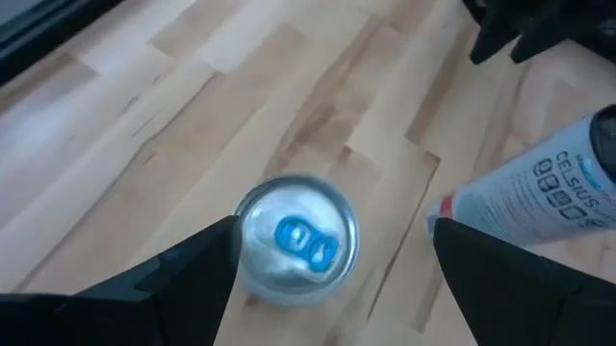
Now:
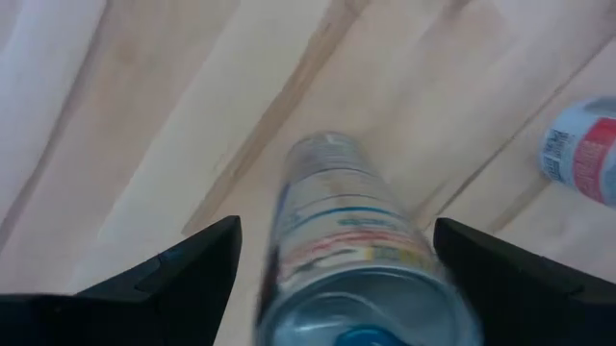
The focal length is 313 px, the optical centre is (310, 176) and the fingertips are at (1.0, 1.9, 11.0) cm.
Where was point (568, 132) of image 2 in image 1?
[432, 215]
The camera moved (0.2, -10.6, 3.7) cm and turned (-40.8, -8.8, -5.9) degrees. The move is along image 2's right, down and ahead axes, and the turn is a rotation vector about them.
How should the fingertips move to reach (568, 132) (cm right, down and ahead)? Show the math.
Same point in image 1: (432, 215)
Lens distortion: small
Corrected for the turn = (432, 215) rotated by (40.8, 8.8, 5.9) degrees = (530, -19)
Shift in y = -19 - 132 = -151 px
Pixels from centre = -19 - 176 = -195 px
Depth = (focal length · move down - pixels from centre · move ahead) / shift = (313 · (-10.6) - (-195) · 3.7) / (-151) = (-3317.8 - (-721.5)) / (-151) = -2596.3 / (-151) = 17.2 cm
Right of the camera ≈ 14.4 cm
Down from the camera ≈ -2.5 cm
From the fingertips = (right, down, depth) - fingertips = (14.4, -2.5, 17.2) - (1.0, 1.9, 11.0) = (13.4, -4.4, 6.2) cm
Would the fingertips close on that exact spot? no
